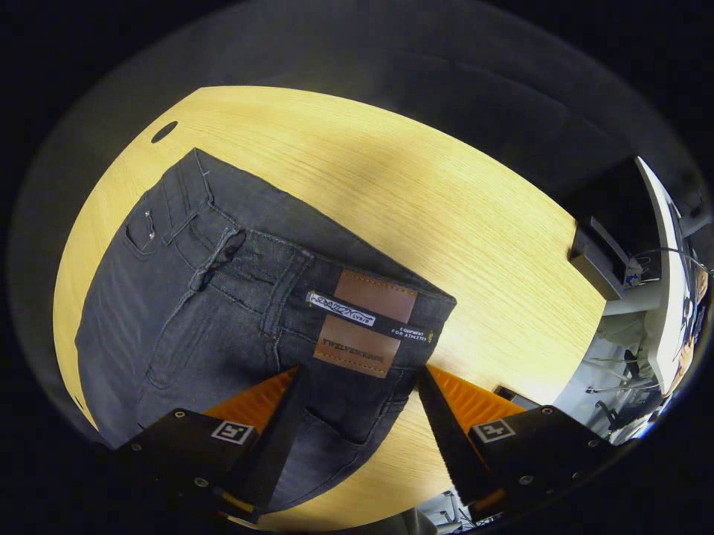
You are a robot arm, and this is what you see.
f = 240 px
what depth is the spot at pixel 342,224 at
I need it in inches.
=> 6.3
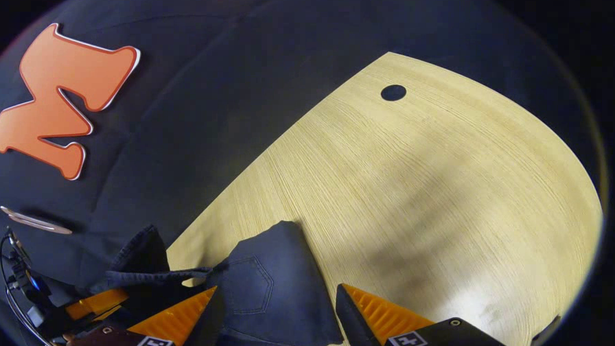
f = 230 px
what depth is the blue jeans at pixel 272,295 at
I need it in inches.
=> 10.8
